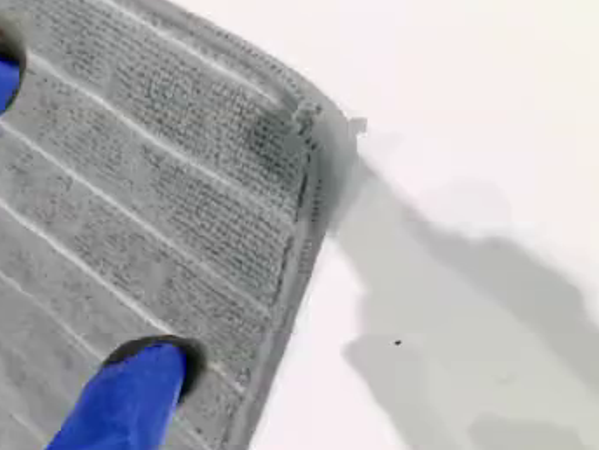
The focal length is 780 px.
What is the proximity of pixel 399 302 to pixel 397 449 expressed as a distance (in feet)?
0.12

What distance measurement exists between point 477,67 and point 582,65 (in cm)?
2.0

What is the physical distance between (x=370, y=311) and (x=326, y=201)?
2.8cm

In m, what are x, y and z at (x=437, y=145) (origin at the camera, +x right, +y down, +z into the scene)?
(0.029, -0.016, 0.169)

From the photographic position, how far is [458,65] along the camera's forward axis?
0.535 feet

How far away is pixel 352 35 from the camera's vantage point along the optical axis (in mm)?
176

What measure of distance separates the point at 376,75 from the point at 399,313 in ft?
0.18

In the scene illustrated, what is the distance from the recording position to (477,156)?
164 mm

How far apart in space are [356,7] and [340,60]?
1.1 cm

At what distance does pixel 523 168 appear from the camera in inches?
6.28

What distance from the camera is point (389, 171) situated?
0.18m

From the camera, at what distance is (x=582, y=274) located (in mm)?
157

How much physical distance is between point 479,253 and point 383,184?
0.086 feet

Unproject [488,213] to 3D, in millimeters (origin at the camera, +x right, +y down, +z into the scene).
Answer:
(38, -2, 165)

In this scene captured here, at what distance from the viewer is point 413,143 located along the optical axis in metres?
0.17

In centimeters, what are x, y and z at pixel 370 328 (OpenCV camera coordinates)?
(1.7, 2.5, 18.9)

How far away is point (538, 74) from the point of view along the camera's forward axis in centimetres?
15.4

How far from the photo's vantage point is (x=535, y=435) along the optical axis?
16.9 centimetres
